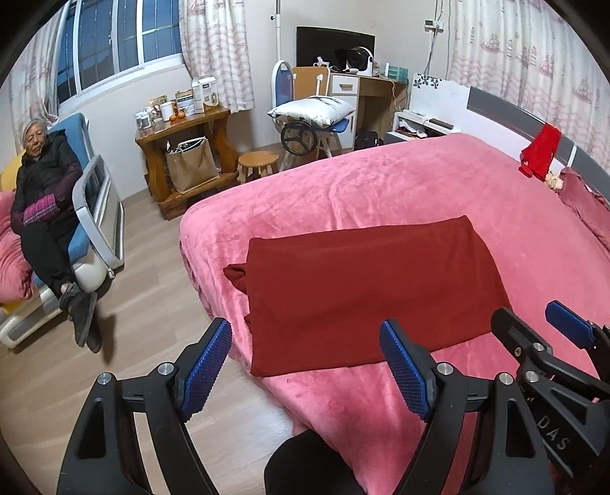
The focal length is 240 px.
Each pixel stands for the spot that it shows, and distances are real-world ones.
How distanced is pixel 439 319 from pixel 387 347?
0.24 metres

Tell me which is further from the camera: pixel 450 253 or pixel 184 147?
pixel 184 147

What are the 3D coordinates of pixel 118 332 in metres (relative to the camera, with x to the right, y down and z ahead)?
(-0.768, 0.310, 0.713)

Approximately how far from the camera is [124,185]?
50.20 inches

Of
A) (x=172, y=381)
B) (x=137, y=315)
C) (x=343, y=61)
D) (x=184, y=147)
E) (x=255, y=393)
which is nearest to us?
(x=172, y=381)

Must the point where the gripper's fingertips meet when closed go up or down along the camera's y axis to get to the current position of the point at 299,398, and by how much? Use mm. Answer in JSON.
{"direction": "down", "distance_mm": 122}

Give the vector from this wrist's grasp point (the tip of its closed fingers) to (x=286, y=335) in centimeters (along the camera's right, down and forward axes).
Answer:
(-2.1, 5.9, 14.3)

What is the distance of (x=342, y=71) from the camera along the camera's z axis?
1.36 metres

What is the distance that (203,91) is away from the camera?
963mm

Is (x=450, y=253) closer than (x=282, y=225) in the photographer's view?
Yes

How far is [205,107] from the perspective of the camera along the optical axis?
1.03 m

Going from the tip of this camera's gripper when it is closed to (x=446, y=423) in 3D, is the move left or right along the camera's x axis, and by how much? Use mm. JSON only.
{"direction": "right", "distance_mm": 42}

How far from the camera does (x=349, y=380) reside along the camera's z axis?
0.24 meters

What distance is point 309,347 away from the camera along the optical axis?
266 mm

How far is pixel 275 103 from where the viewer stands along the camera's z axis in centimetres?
102.1

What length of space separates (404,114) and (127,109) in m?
2.04

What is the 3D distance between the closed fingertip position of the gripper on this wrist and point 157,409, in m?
0.09

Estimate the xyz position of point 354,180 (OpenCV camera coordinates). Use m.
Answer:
(0.128, -0.196, 0.568)

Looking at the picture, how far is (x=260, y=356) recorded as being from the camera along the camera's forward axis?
0.26m

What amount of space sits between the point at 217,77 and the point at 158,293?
4.011 ft

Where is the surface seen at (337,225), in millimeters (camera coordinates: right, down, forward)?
(63, -61, 438)

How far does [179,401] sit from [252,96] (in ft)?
5.45

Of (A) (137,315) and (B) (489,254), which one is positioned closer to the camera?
(B) (489,254)

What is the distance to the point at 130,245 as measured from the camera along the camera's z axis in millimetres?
1083

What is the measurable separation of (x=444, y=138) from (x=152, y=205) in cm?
190.6

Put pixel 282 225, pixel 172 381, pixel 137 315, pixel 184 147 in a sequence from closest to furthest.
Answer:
pixel 172 381 → pixel 282 225 → pixel 137 315 → pixel 184 147

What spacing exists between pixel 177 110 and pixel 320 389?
58.20 inches
